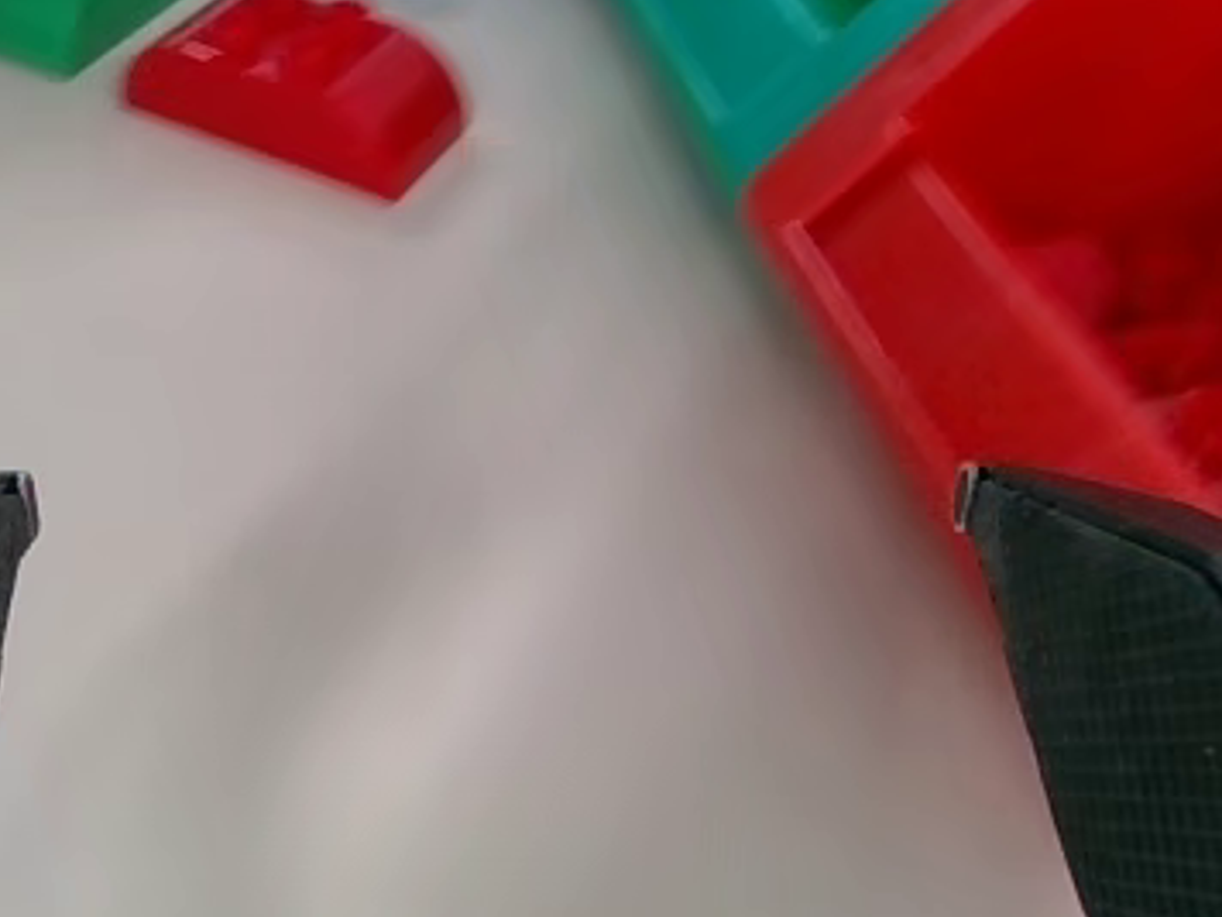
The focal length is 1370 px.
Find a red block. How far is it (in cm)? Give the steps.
Location: (310, 84)
Endpoints: (179, 31), (457, 131)
Size in pixels = sqrt((457 - 179)^2 + (131 - 31)^2) = 295 px
Physical size: about 5.8 cm
Distance = focal length * physical size / size in pixels = 1370 * 5.8 / 295 = 26.9 cm
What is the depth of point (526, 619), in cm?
19.2
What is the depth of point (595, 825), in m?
0.170
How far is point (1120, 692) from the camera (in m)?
0.082
